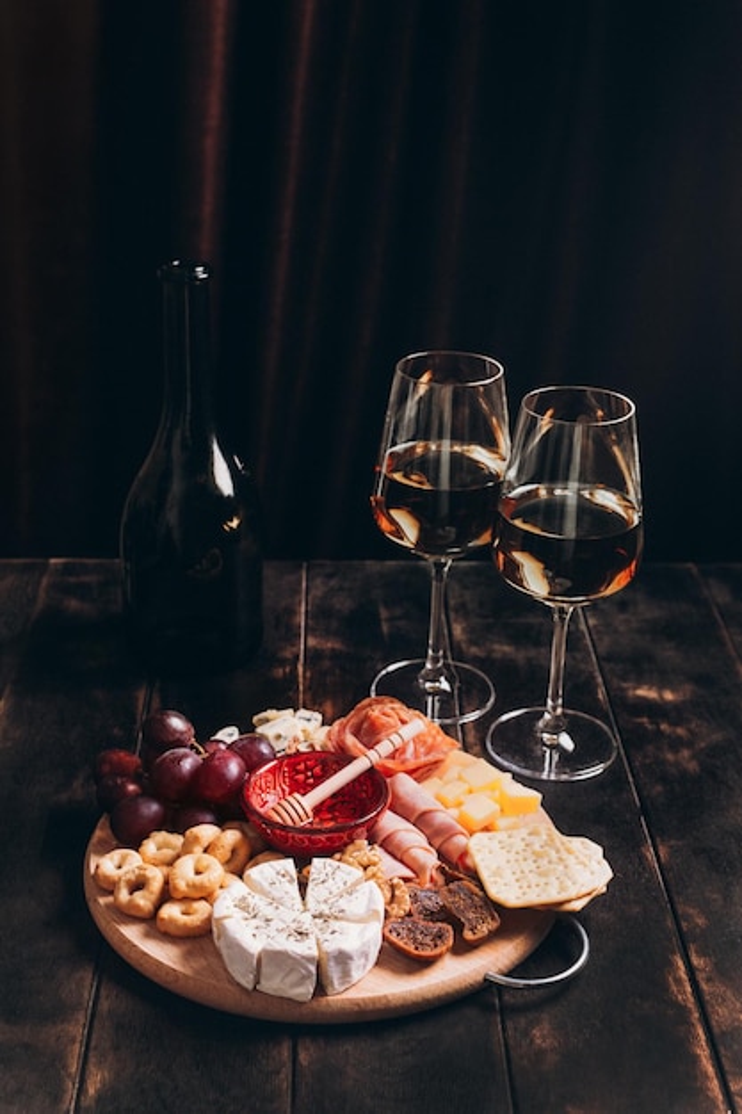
If I'm looking through this camera, how far away is the bunch of grapes? Answer: The distance from the camera to the bunch of grapes is 1.37 m.
What is the distance between the camera and the dark wine bottle at (x=193, y=513)? Answer: From the lens, the dark wine bottle at (x=193, y=513) is about 1.53 m away.
Work out whether the spot at (x=73, y=609) or the wine glass at (x=568, y=554) is the more distant one. Answer: Between the spot at (x=73, y=609) and the wine glass at (x=568, y=554), the object deeper in the scene is the spot at (x=73, y=609).
dist the dark wine bottle at (x=193, y=513) to the wooden honey dipper at (x=342, y=778)? Answer: The straight-line distance between the dark wine bottle at (x=193, y=513) and the wooden honey dipper at (x=342, y=778) is 0.25 m.
Is the distance from the camera to the wooden honey dipper smaller than the distance from the camera to the spot at (x=239, y=356)? True or false? Answer: True
Can you tell how far the red ceramic bowl at (x=328, y=814) is from the camera? Answer: The image puts the red ceramic bowl at (x=328, y=814) at a depth of 1.37 m.
Where along the depth axis is the spot at (x=595, y=452), counting from the camera? Answer: Measured from the camera, the spot at (x=595, y=452) is 1.38 m away.
Work out how far the spot at (x=34, y=821) is from the camera's viewpoint. Answer: The spot at (x=34, y=821) appears at a camera distance of 1.39 m.
